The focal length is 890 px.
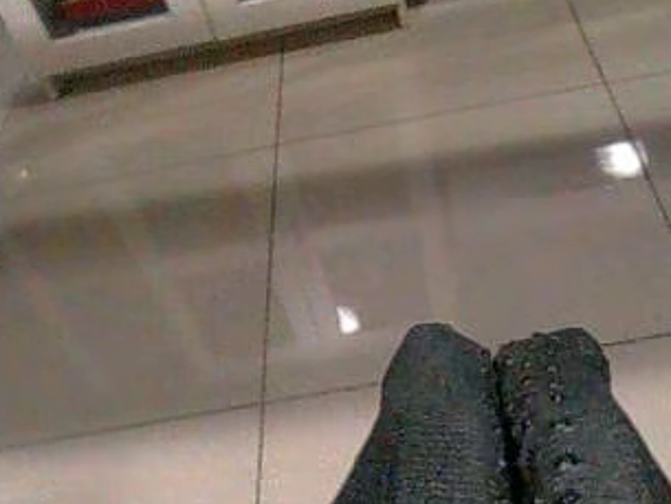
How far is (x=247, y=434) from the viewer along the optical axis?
1032 millimetres

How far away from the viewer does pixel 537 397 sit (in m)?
0.077

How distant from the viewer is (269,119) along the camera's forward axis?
1.493m

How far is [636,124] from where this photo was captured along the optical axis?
1.257 metres

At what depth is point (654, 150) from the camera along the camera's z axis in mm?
1209

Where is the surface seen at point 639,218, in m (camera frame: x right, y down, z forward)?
(0.391, -0.043, 1.122)

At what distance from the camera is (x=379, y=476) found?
0.068 m

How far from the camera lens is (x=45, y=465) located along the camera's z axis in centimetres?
107.8

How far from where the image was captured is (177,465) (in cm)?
102.7

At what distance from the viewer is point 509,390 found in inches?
3.21
